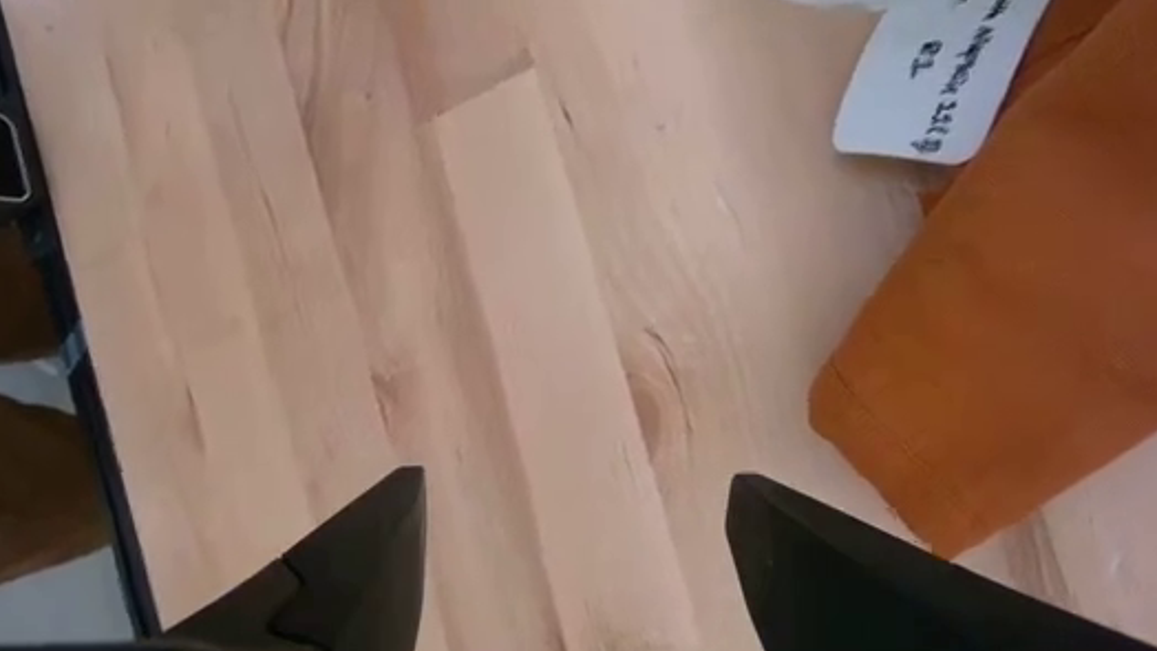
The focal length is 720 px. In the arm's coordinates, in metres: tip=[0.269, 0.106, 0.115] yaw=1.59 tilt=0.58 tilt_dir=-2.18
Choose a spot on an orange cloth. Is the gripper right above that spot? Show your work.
Orange cloth: at (1025, 354)
Spot straight below the gripper: (724, 434)
Gap right in the picture ≈ 0.069 m
Gap up in the picture ≈ 0.023 m
Picture right, in the arm's axes = (cos(yaw), sin(yaw)) = (cos(1.59), sin(1.59)) = (-0.019, 1.000)
Picture up, in the arm's axes = (-sin(yaw), cos(yaw)) = (-1.000, -0.019)
Move = gap right · picture right + gap up · picture up = 0.069 · (-0.019, 1.000) + 0.023 · (-1.000, -0.019) = (-0.024, 0.069) m
New position = tip + move = (0.269, 0.106) + (-0.024, 0.069) = (0.245, 0.175) m
Length of the move = √((-0.024)² + 0.069²) = 0.073 m
Lined up (within 0.02 m)? 0.073 ≥ 0.02, so no
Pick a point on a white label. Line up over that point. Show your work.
White label: at (941, 56)
Spot straight below the gripper: (724, 434)
Gap right in the picture ≈ 0.054 m
Gap up in the picture ≈ 0.096 m
Picture right, in the arm's axes = (cos(yaw), sin(yaw)) = (cos(1.59), sin(1.59)) = (-0.019, 1.000)
Picture up, in the arm's axes = (-sin(yaw), cos(yaw)) = (-1.000, -0.019)
Move = gap right · picture right + gap up · picture up = 0.054 · (-0.019, 1.000) + 0.096 · (-1.000, -0.019) = (-0.097, 0.052) m
New position = tip + move = (0.269, 0.106) + (-0.097, 0.052) = (0.172, 0.158) m
Length of the move = √((-0.097)² + 0.052²) = 0.110 m
Lined up already (within 0.02 m)? 0.110 ≥ 0.02, so no
